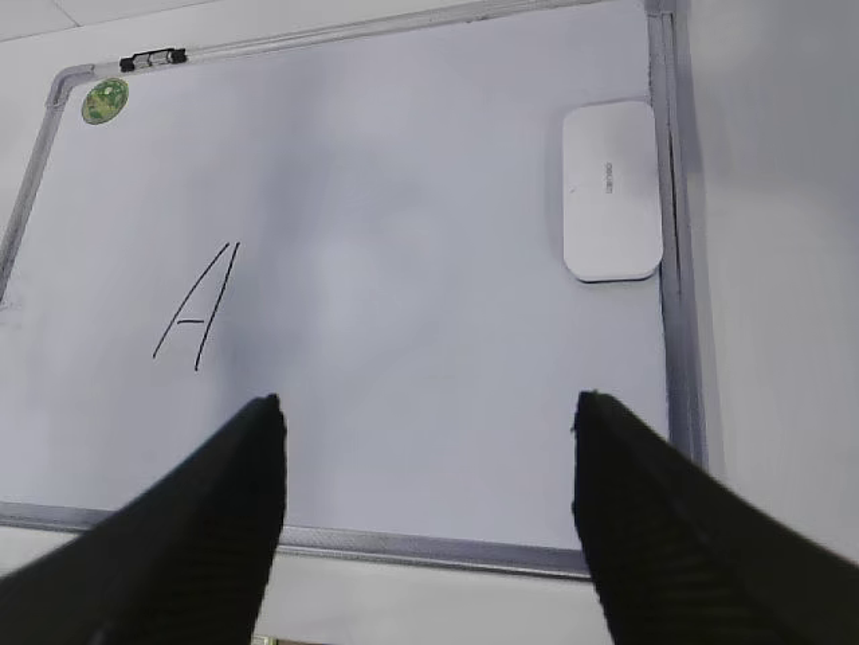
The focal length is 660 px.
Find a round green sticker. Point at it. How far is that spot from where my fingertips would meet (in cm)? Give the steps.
Where the fingertips would meet: pixel (426, 436), depth ≈ 12.1 cm
Round green sticker: pixel (105, 100), depth ≈ 65.8 cm
Forward = object depth - fingertip depth = 65.8 - 12.1 = 53.7 cm
Right of the fingertips ≈ -32.3 cm
Down from the fingertips ≈ -22.1 cm
Distance = sqrt(forward^2 + right^2 + down^2) = sqrt(53.7^2 + (-32.3)^2 + (-22.1)^2) = 66.4 cm
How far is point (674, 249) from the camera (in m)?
0.435
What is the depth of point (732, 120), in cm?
46.3
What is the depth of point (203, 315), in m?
0.532
